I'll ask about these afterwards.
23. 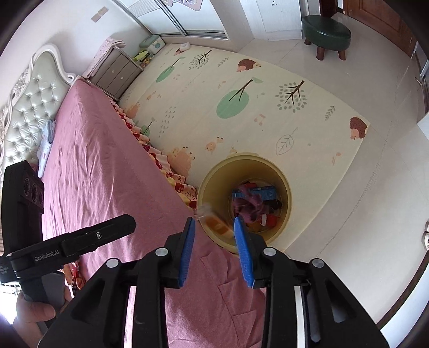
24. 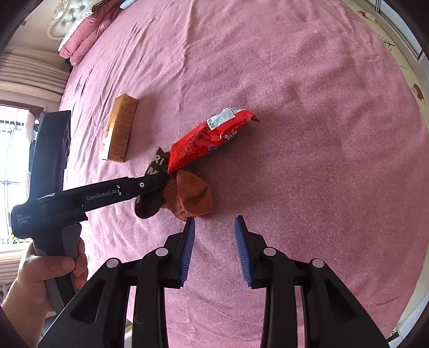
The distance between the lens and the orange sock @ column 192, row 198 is 16.3 centimetres.
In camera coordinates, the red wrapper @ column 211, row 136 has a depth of 15.9 centimetres.
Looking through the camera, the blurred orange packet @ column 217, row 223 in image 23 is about 56.4 centimetres away.
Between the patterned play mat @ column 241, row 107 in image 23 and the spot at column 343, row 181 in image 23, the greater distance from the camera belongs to the patterned play mat @ column 241, row 107 in image 23.
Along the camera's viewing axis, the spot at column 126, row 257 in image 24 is 26.6 centimetres out.
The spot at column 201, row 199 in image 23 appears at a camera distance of 51.2 centimetres.
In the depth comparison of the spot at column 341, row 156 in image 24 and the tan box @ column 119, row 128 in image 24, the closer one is the spot at column 341, row 156 in image 24.
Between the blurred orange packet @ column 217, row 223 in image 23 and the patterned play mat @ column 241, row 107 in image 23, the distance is 61.0 centimetres.
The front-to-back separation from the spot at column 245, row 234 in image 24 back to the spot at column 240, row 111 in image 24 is 5.2 centimetres.
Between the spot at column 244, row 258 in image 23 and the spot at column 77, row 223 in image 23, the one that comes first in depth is the spot at column 244, row 258 in image 23.
